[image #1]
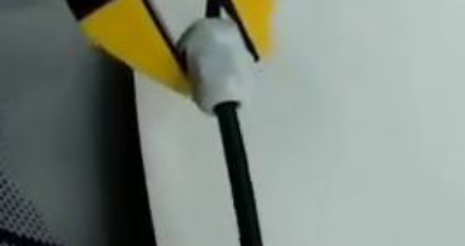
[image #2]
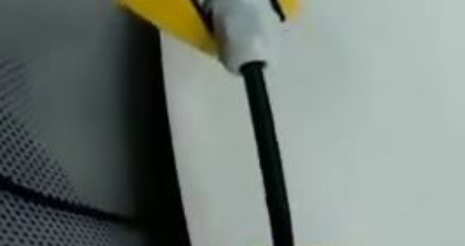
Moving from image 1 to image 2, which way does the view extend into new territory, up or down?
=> down
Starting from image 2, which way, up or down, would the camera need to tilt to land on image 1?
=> up
